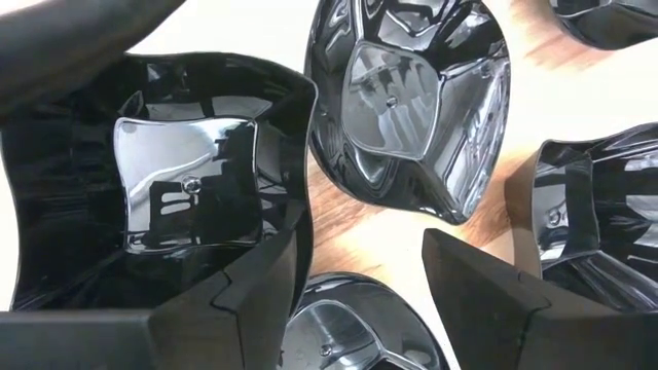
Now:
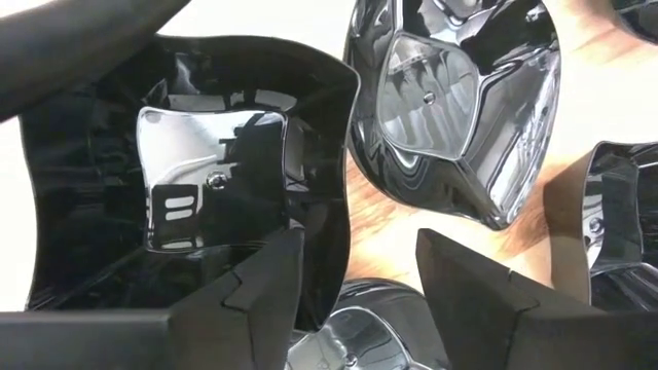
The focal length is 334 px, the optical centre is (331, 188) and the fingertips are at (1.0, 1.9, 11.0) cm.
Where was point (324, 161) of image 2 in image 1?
[291, 165]
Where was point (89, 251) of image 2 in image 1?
[72, 253]
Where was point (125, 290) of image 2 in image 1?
[107, 291]
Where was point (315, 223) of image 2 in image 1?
[289, 223]
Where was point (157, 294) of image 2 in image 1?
[138, 293]
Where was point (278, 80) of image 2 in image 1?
[247, 90]
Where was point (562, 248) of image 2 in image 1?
[521, 239]
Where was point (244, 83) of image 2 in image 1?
[214, 93]
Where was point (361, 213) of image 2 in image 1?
[331, 212]
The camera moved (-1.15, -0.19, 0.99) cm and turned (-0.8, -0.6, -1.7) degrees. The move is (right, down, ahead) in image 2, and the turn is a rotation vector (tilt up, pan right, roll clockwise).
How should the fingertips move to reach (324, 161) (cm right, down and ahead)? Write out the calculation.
Same point in image 1: (291, 165)
Lens distortion: small
With the camera's turn undone = (291, 165) rotated by (0.8, 0.6, 1.7) degrees = (295, 159)
Parallax in x = 295 - 324 = -29 px
Pixels from centre = 295 - 331 = -36 px
Depth = (focal length * move right - pixels from centre * move ahead) / parallax = (334 * (-1.15) - (-36) * 0.99) / (-29) = (-384.1 - (-35.64)) / (-29) = -348.46 / (-29) = 12.0 cm
Right of the camera = (x - centre x) * depth / focal length = (324 - 331) * 12.0 / 334 = -0.3 cm
Down from the camera = (y - centre y) * depth / focal length = (161 - 188) * 12.0 / 334 = -1.0 cm
From the fingertips = (right, down, depth) - fingertips = (-0.3, -1.0, 12.0) - (1.0, 1.9, 11.0) = (-1.3, -2.9, 1.0) cm
Would closing now pinch that exact spot? no
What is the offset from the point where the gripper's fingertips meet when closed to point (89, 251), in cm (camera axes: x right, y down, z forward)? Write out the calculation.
Same point in image 1: (72, 253)
Lens distortion: small, but the point shifts too little to triangulate reliably
Depth by eye ~ 10.2 cm
Right of the camera = (x - centre x) * depth / focal length = (89 - 331) * 10.2 / 334 = -7.4 cm
Down from the camera = (y - centre y) * depth / focal length = (251 - 188) * 10.2 / 334 = 1.9 cm
From the fingertips = (right, down, depth) - fingertips = (-7.4, 1.9, 10.2) - (1.0, 1.9, 11.0) = (-8.4, 0.0, -0.8) cm
Would closing now pinch that exact spot? no
